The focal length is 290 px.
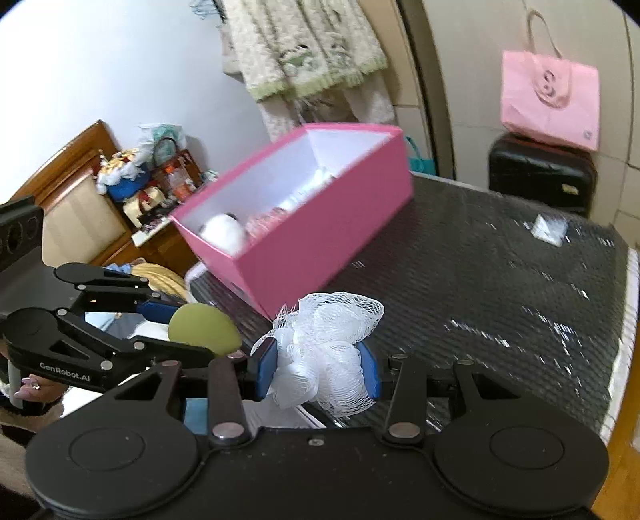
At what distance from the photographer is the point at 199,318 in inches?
7.31

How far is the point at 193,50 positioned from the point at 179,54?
0.07 m

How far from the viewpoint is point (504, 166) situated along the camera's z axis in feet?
2.34

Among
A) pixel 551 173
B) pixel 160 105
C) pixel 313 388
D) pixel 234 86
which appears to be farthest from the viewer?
pixel 234 86

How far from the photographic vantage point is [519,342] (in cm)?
22.4

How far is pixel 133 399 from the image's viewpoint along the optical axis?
0.07 m

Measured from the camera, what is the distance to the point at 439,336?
0.26 m

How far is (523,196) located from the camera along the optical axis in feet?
2.34

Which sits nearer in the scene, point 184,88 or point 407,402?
point 407,402

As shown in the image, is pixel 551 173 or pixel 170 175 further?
pixel 170 175

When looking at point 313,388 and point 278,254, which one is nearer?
point 313,388

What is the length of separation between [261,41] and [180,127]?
2.091ft

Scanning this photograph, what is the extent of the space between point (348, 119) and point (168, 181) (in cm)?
91.1

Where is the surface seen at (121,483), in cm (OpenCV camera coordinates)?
(-3.3, 3.4, 3.3)

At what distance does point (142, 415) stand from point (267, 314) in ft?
0.85

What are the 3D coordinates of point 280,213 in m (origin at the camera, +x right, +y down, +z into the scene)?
(-0.051, -0.096, 0.427)

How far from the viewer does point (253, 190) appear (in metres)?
0.47

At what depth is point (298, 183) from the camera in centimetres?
52.4

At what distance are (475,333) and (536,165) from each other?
0.71m

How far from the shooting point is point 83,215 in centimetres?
99.5

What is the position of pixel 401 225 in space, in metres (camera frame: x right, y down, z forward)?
(0.116, -0.073, 0.390)

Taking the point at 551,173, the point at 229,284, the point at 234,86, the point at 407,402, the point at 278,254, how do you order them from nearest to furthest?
the point at 407,402, the point at 278,254, the point at 229,284, the point at 551,173, the point at 234,86

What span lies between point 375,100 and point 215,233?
1.08 meters
